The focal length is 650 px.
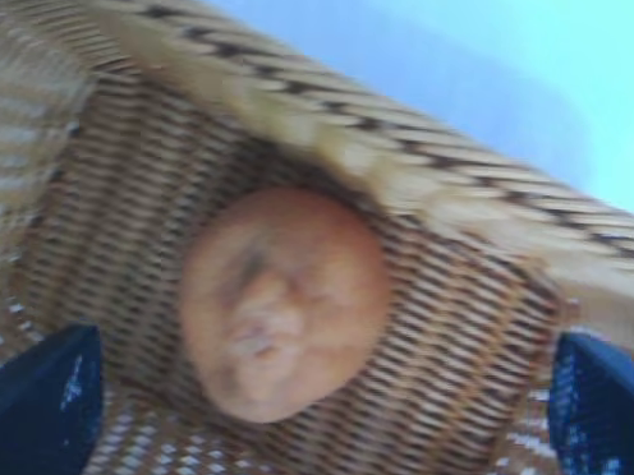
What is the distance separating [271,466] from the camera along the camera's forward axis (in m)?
0.292

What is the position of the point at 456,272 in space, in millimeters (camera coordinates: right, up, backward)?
(57, -14, -268)

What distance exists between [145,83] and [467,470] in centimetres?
21.0

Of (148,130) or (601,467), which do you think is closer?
(601,467)

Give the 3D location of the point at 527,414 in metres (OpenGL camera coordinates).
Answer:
(0.086, -0.072, -0.274)

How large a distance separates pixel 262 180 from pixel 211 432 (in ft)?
0.373

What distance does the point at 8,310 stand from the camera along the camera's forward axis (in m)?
0.294

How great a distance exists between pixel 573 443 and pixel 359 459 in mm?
184

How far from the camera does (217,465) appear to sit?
29.0 cm

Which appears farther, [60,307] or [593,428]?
[60,307]

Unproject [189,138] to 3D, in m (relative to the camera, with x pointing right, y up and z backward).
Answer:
(-0.053, 0.041, -0.272)

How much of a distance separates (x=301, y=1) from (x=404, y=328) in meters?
0.139

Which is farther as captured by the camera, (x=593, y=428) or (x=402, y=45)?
(x=402, y=45)

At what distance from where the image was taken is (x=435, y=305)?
27.2 centimetres

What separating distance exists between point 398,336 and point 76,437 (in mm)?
179

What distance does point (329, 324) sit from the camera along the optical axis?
9.47 inches

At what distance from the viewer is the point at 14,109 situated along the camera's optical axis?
25.7 cm

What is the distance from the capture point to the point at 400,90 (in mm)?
257

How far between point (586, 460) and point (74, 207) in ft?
0.763

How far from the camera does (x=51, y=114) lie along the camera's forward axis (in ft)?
0.884

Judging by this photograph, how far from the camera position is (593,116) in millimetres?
253
